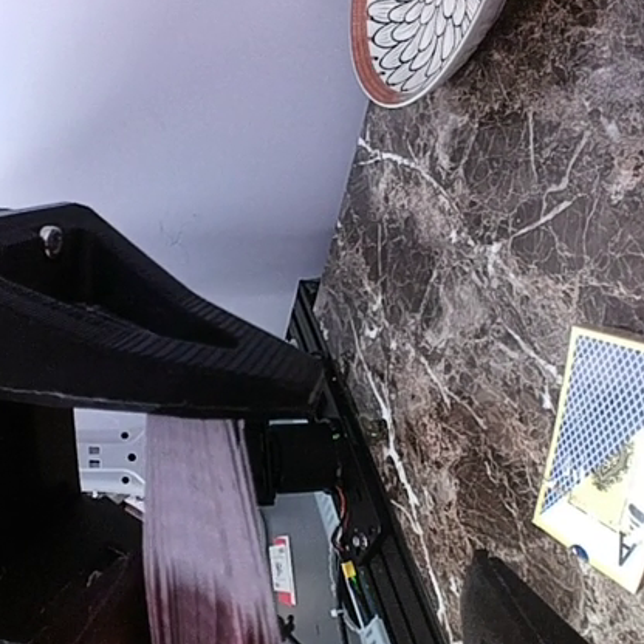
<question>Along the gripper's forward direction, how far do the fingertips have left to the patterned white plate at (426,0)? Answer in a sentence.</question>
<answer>To be level with the patterned white plate at (426,0), the gripper must still advance 12.8 inches.</answer>
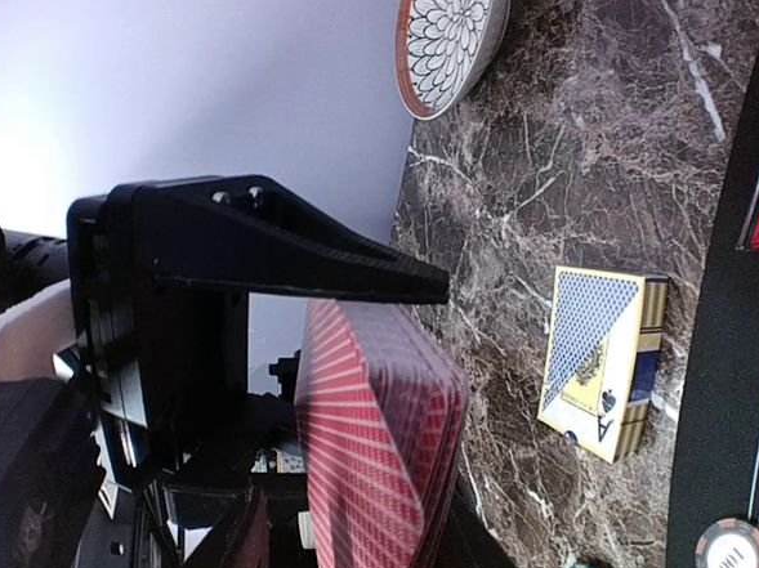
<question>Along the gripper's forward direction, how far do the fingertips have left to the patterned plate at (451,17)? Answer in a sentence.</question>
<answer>To be level with the patterned plate at (451,17), the gripper must still advance 14.5 inches.</answer>
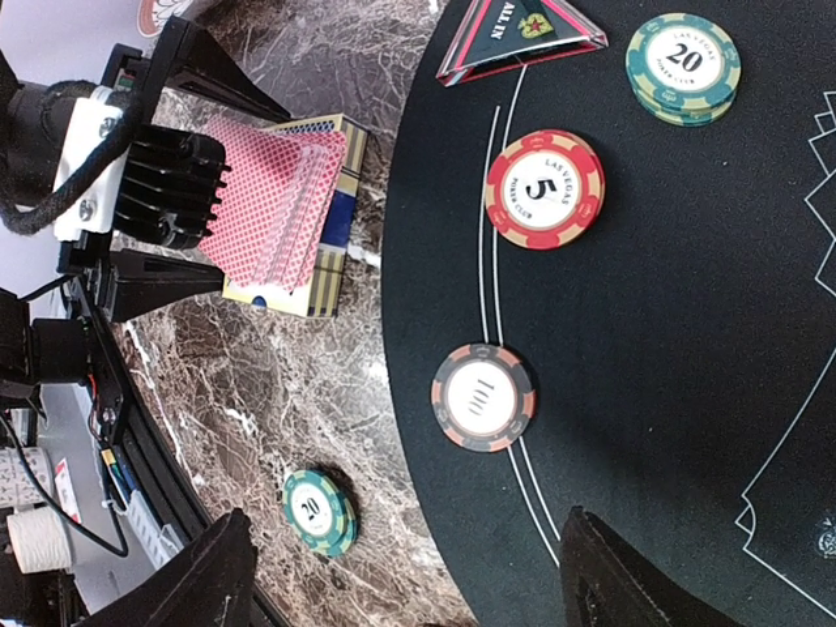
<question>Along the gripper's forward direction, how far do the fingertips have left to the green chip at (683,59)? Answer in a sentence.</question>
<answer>To be level with the green chip at (683,59), the gripper must still advance 3.0 inches.</answer>
